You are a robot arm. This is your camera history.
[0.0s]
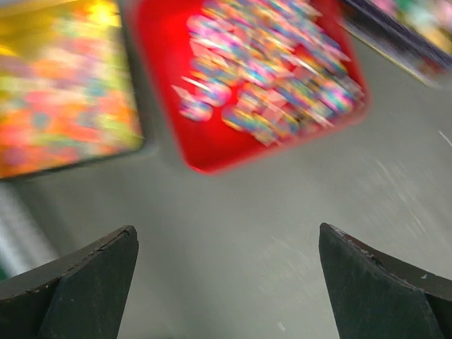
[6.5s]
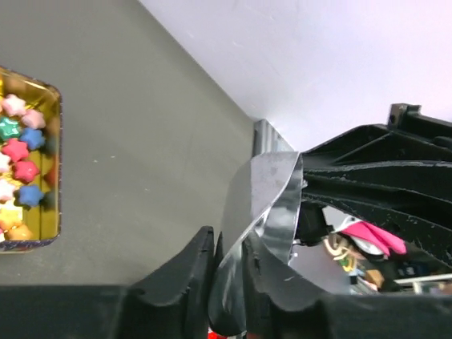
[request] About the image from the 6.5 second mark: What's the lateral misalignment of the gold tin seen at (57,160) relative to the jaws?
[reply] 17.7 cm to the left
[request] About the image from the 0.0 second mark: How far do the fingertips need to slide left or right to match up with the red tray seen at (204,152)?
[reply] 2.5 cm to the left
